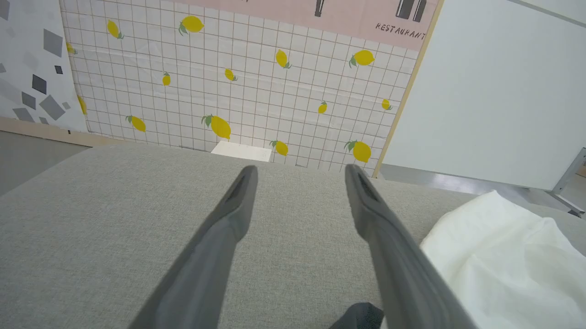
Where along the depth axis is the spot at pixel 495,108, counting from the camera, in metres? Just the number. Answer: 1.031
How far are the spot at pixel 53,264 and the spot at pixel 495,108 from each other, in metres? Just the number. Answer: 1.497
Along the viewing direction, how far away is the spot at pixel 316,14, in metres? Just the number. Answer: 0.740
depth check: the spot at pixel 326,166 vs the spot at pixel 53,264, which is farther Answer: spot at pixel 326,166
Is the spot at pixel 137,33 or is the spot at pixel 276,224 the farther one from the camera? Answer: spot at pixel 137,33
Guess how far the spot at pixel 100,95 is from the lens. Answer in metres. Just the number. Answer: 0.885
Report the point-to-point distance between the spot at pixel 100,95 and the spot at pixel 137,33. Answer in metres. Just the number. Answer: 0.310
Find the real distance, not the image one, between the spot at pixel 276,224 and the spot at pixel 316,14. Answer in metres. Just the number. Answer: 0.725
